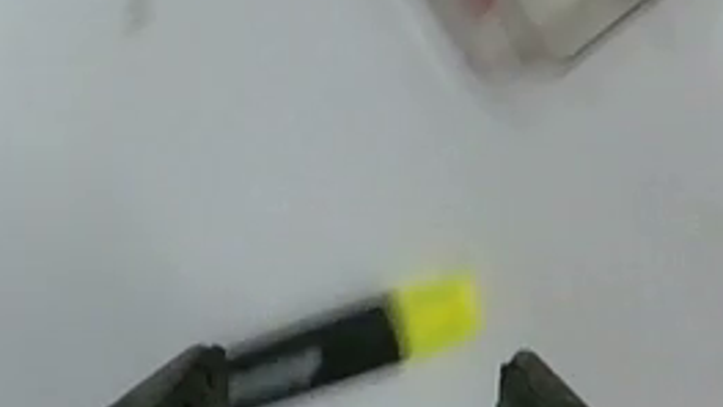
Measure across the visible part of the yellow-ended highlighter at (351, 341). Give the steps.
Physical size ≈ 2.6 cm
Opposite edges: (341, 308), (362, 374)
Size in pixels = sqrt((362 - 341)^2 + (374 - 308)^2) = 69 px
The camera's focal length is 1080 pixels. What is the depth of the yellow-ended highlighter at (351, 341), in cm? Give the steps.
Distance = focal length * physical size / size in pixels = 1080 * 2.6 / 69 = 40.7 cm
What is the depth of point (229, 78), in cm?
38.7
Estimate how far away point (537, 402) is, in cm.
12.0
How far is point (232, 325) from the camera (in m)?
0.395
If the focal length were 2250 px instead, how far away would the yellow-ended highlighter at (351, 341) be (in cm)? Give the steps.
Distance = focal length * physical size / size in pixels = 2250 * 2.6 / 69 = 84.8 cm
